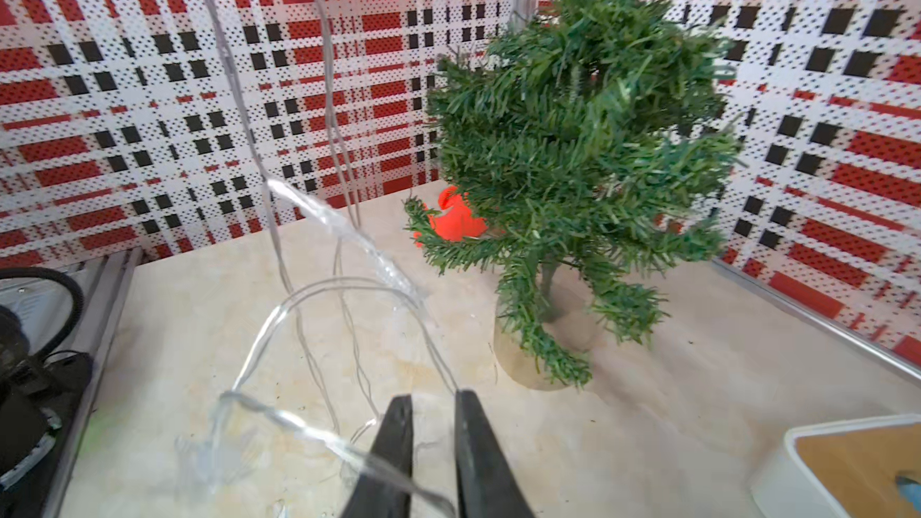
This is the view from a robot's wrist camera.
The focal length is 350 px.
Question: How far must the jaws travel forward to reach the level of the tree at (574, 157)? (Unit: millimetres) No need to be exact.
Answer: ~149 millimeters

Question: Point the gripper at the tree at (574, 157): going by the camera picture, up or down?
Answer: Up

Question: If I wanted my jaws lined up with the tree at (574, 157), how far would I slide sideways? (Unit: millimetres) No need to be exact.
Answer: Right 88 millimeters

